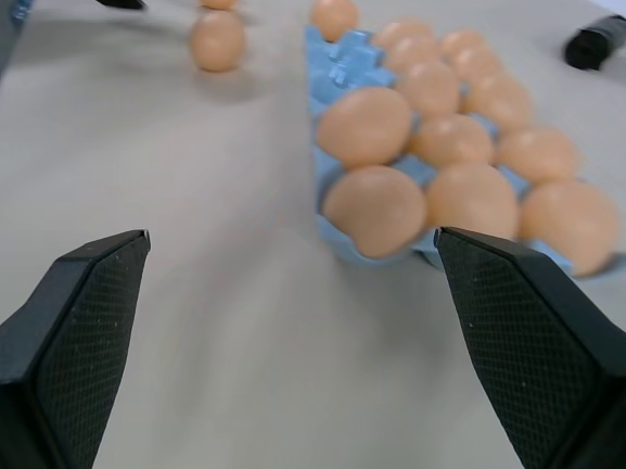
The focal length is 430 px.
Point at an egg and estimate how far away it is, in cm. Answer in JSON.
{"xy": [377, 203], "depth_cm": 18.6}
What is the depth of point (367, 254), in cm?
18.5
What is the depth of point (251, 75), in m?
0.330
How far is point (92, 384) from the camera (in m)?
0.069
